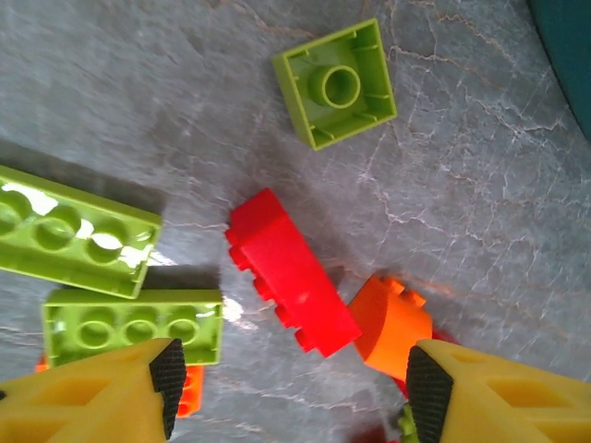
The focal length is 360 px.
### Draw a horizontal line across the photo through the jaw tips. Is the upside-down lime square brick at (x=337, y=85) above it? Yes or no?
yes

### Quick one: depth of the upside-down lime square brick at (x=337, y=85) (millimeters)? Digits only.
123

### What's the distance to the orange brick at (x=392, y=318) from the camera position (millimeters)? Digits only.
156

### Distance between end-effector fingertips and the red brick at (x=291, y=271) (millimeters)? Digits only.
37

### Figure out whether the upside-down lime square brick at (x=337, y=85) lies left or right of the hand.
right

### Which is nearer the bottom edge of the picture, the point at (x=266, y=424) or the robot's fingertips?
the point at (x=266, y=424)

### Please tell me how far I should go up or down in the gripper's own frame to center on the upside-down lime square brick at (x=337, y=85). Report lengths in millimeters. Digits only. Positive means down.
-60

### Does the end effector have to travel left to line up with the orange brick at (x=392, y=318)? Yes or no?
no

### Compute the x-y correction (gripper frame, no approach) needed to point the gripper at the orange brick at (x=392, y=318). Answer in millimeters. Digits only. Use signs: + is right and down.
(42, 34)

